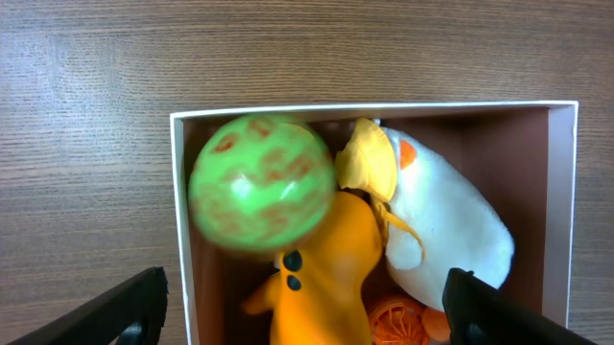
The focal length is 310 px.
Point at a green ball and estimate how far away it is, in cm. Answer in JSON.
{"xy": [261, 190], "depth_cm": 13.6}
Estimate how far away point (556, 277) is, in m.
0.162
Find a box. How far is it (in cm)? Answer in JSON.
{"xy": [506, 140], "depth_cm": 19.2}
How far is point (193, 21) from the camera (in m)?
0.215
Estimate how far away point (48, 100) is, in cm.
21.0
